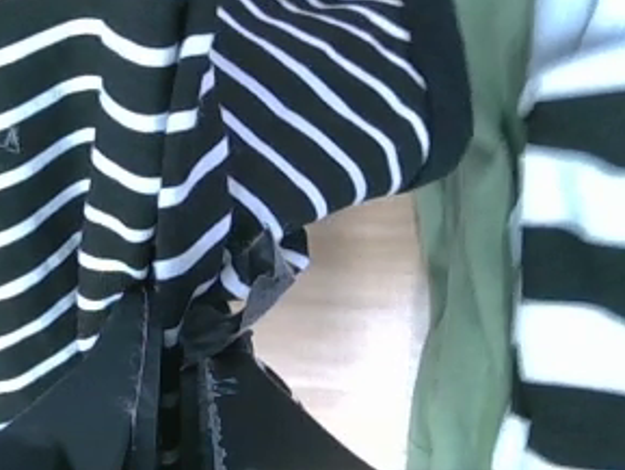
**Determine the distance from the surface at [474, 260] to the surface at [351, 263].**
~0.05m

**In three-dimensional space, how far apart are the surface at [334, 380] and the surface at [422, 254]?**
~0.06m

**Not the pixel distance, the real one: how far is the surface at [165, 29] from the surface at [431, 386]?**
~0.19m

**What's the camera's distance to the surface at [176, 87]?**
~0.11m

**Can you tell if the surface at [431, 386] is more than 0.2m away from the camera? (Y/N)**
Y

